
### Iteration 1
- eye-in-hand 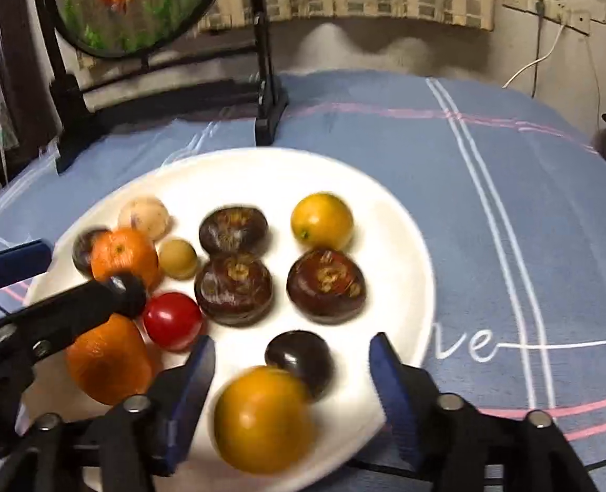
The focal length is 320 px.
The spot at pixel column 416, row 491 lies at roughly 4 inches from the camera.
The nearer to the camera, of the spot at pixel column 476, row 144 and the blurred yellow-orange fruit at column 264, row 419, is the blurred yellow-orange fruit at column 264, row 419.

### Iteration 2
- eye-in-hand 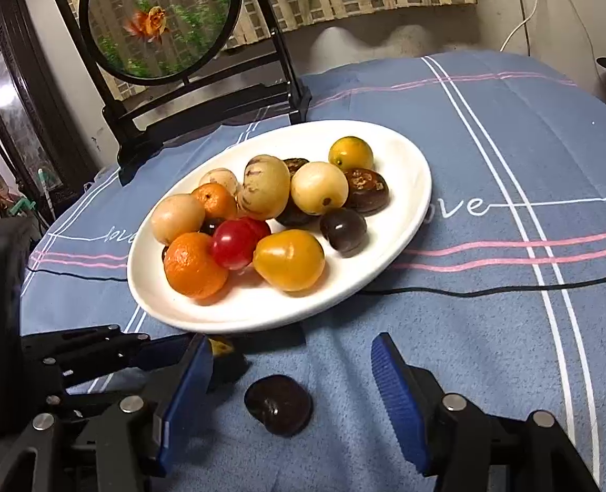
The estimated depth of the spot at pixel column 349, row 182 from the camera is 9 inches.
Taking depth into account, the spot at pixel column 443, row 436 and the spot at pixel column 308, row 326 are 5 inches apart.
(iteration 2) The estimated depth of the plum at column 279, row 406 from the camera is 5 inches.
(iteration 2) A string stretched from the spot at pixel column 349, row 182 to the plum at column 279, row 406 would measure 6 inches.
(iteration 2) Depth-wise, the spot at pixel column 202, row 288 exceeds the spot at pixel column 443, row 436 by 5 inches.
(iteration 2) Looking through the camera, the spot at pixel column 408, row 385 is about 3 inches away.
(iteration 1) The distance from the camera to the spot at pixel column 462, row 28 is 28 inches.
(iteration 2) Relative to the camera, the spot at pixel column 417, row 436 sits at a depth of 3 inches.
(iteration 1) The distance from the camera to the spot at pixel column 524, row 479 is 2 inches.
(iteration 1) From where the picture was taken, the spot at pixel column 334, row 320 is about 7 inches away.
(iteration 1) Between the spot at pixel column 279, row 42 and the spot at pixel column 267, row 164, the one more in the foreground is the spot at pixel column 267, row 164.
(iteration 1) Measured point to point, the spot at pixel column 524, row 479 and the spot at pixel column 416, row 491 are 3 inches apart.
